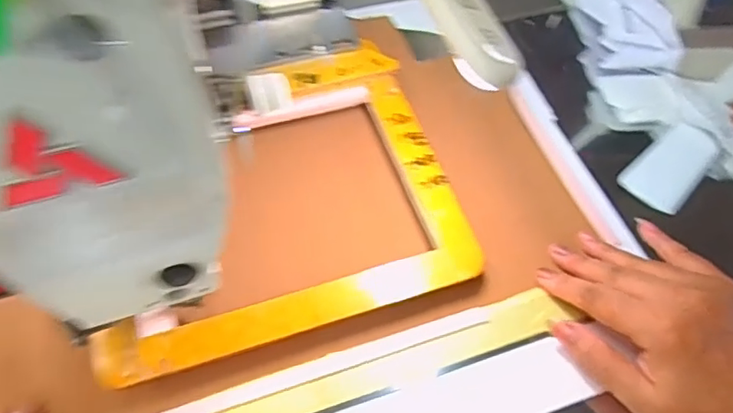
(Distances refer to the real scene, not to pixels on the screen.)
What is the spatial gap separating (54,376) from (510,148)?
0.347m

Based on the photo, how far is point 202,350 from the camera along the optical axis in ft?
1.041

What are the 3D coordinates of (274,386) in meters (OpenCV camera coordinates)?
(-0.057, 0.110, 0.339)

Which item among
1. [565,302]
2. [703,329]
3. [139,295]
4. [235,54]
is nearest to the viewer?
[139,295]

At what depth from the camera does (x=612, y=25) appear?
0.486 meters

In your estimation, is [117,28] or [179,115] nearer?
[117,28]

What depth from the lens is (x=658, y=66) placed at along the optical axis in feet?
1.562

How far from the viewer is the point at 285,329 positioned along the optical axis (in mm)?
330

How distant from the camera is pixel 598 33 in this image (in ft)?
1.655

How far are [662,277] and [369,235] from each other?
7.39 inches

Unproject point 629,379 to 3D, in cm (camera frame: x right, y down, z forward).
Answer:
(14.9, 9.8, 31.2)

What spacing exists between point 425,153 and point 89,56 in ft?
0.921

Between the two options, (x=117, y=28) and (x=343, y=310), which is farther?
(x=343, y=310)

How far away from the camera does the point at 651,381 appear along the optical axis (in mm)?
305

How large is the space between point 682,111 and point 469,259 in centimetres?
23.6

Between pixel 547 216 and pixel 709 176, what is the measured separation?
0.531 feet

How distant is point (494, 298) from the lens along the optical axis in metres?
0.365

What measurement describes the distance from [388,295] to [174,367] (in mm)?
132

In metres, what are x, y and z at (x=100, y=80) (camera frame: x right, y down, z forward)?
(-0.071, -0.034, 0.148)

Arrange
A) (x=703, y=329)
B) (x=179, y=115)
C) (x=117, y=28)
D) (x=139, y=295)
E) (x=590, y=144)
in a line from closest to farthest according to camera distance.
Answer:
1. (x=117, y=28)
2. (x=179, y=115)
3. (x=139, y=295)
4. (x=703, y=329)
5. (x=590, y=144)

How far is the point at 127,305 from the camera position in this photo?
259 mm

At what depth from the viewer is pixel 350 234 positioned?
1.299 ft

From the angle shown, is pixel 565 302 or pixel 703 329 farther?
pixel 565 302
